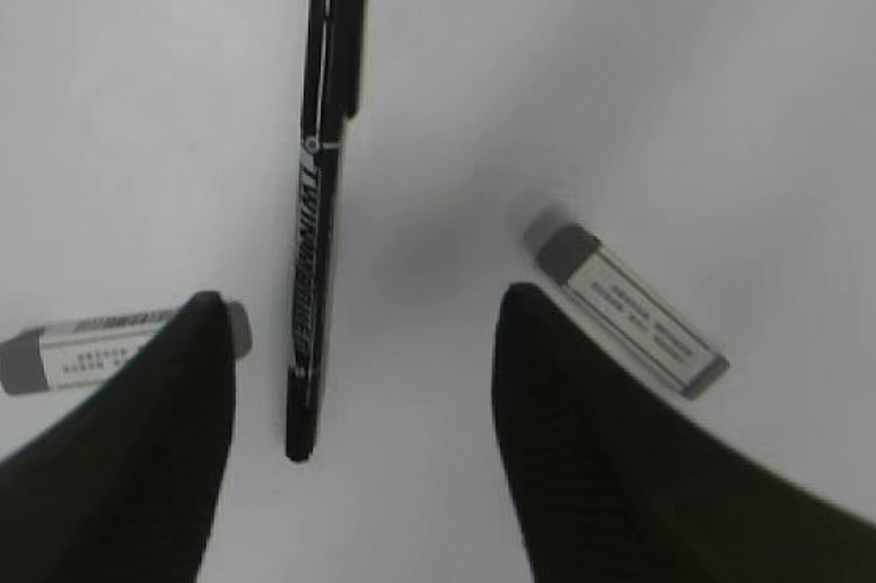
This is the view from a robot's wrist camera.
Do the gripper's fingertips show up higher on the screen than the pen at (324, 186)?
Nope.

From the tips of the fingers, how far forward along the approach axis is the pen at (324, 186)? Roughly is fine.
I'd say 9 cm.

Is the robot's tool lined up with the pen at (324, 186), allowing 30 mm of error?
yep

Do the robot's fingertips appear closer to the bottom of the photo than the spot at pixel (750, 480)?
Nope.

